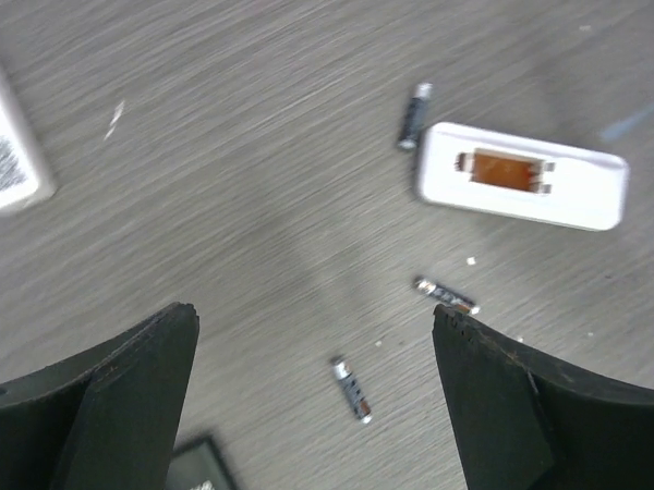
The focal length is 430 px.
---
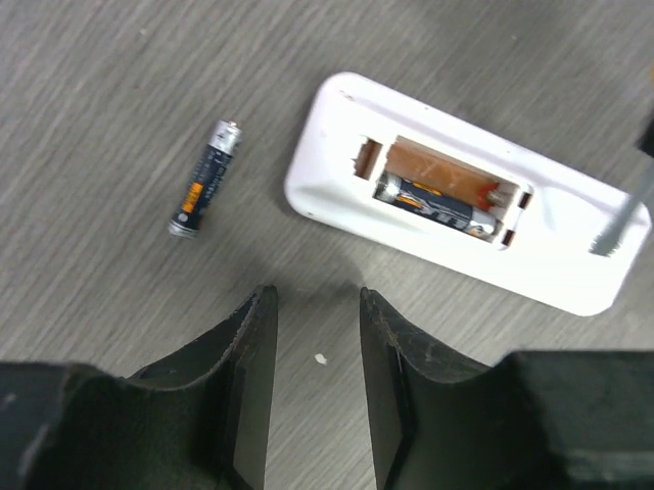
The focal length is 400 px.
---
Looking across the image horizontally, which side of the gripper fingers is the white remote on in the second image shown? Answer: Right
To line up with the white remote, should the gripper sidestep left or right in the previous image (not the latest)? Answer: Left
